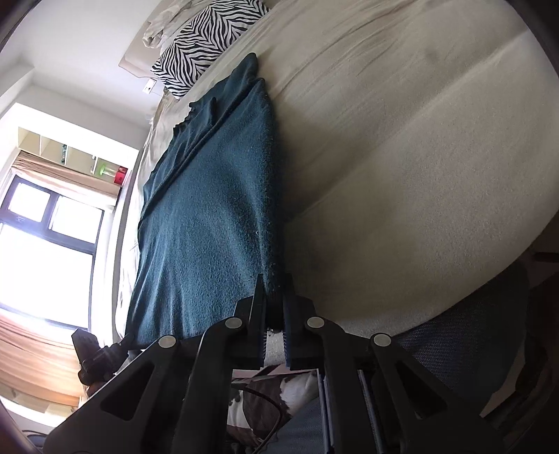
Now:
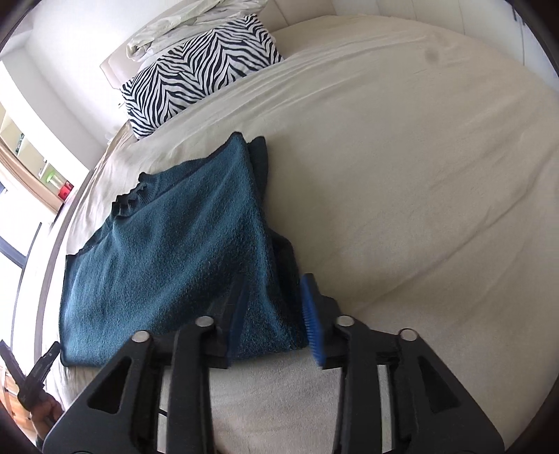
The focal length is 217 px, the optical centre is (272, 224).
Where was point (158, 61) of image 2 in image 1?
[175, 40]
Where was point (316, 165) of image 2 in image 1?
[280, 51]
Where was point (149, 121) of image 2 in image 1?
[184, 83]
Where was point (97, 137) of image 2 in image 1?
[139, 122]
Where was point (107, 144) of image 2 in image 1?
[149, 122]
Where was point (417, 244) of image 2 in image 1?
[319, 52]
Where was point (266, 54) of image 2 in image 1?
[256, 10]
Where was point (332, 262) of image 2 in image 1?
[283, 75]
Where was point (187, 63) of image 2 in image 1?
[199, 34]
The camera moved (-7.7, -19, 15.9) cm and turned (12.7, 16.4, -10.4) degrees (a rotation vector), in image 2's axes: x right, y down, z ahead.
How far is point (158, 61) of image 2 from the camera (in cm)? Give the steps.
In image 1: (175, 40)
Lens distortion: too large to triangulate
Depth ≈ 54.0 cm
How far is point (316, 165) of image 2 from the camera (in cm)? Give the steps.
In image 1: (280, 51)
Lens distortion: too large to triangulate
Depth ≈ 21.7 cm
